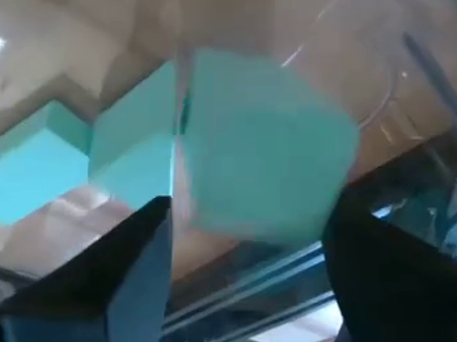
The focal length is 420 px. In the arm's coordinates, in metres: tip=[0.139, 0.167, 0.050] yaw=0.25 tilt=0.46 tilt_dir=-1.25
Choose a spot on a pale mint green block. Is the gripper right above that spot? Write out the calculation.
Pale mint green block: pixel (28, 167)
Spot straight below the gripper: (233, 57)
Offset right in the image: about -0.080 m
Offset up in the image: about -0.033 m
Image right, in the arm's axes = (cos(yaw), sin(yaw)) = (cos(0.25), sin(0.25)) = (0.969, 0.247)
Image up, in the arm's axes = (-sin(yaw), cos(yaw)) = (-0.247, 0.969)
Move = offset right * image right + offset up * image up = -0.080 * (0.969, 0.247) + (-0.033) * (-0.247, 0.969) = (-0.069, -0.052) m
New position = tip + move = (0.139, 0.167) + (-0.069, -0.052) = (0.070, 0.115) m
Distance to move = sqrt((-0.069)^2 + (-0.052)^2) = 0.086 m
Lined up (within 0.02 m)? 0.086 >= 0.02, so no
